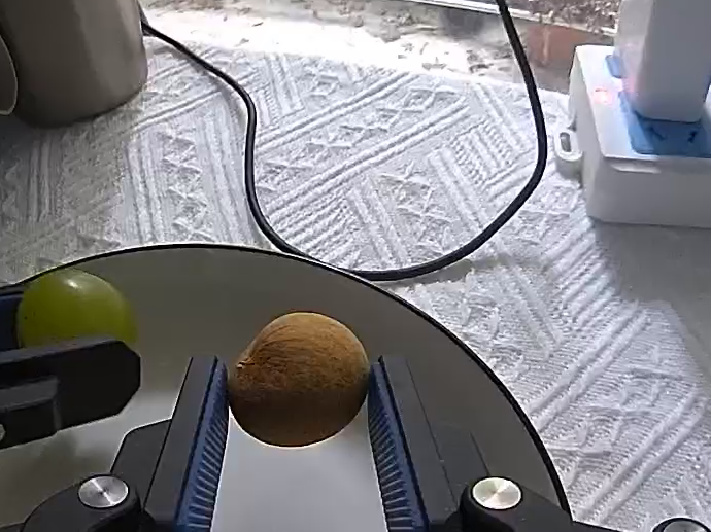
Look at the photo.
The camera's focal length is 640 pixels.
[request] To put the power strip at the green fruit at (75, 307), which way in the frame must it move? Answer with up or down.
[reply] Down
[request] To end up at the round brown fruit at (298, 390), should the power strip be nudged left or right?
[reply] Left
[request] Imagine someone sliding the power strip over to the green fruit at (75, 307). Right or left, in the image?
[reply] Left
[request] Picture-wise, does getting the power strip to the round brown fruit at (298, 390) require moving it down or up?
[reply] Down
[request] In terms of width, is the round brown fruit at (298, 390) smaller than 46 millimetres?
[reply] Yep
